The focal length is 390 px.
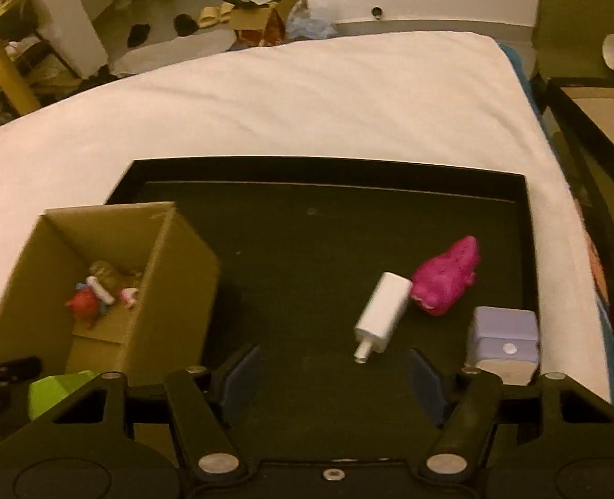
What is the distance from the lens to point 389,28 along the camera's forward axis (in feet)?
4.29

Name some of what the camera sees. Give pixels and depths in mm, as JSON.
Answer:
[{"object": "black tray", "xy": [323, 171], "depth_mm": 367}, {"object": "cardboard box", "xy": [178, 311], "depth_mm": 249}]

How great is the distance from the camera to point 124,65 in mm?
1639

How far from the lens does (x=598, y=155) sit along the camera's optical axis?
34.8cm

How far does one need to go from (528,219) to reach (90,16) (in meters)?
3.15

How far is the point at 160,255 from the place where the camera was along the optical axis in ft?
0.78

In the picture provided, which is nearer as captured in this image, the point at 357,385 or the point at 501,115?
the point at 357,385

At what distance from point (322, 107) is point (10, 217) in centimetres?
49.3

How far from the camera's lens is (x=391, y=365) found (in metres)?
0.27

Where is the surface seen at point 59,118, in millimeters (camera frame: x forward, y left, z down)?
(605, 477, -251)

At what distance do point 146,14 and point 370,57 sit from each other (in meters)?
2.37

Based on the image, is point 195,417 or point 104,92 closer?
point 195,417

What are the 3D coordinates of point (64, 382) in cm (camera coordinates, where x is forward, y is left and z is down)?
(23.3, 18.0, 9.5)

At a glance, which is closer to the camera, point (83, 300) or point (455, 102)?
point (83, 300)

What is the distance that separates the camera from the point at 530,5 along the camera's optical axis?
1138 mm

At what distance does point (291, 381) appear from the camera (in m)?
0.28

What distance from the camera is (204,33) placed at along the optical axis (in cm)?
163.9

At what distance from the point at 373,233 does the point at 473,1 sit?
4.642 feet
